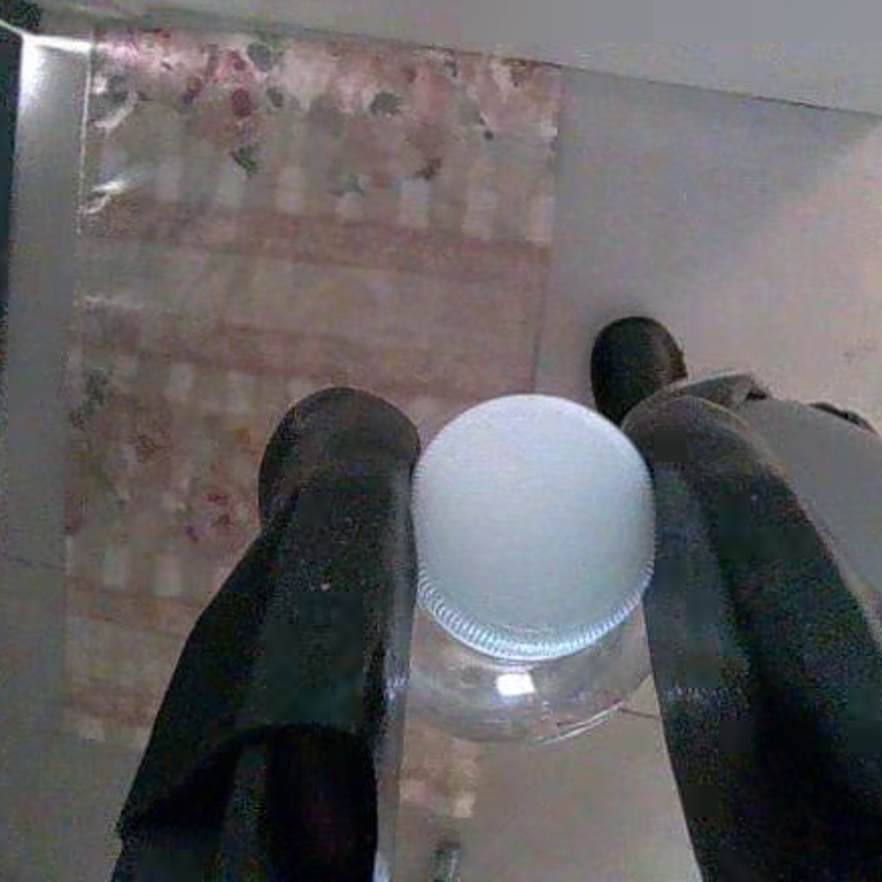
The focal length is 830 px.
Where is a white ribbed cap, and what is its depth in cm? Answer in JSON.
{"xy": [531, 529], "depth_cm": 8.7}
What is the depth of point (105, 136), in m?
0.67
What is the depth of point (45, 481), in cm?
72.1
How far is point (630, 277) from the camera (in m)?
0.63
